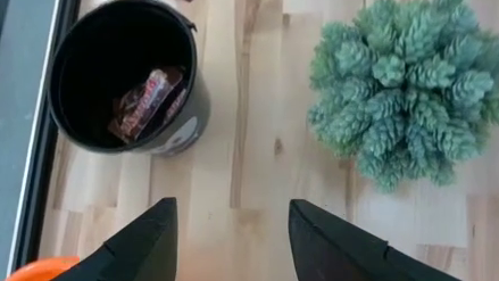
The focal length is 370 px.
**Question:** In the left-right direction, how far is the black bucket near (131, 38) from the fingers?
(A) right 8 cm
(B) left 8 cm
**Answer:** B

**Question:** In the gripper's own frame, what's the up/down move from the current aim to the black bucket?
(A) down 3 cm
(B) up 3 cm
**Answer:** B

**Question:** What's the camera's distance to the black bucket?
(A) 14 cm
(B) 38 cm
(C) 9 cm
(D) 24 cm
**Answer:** B

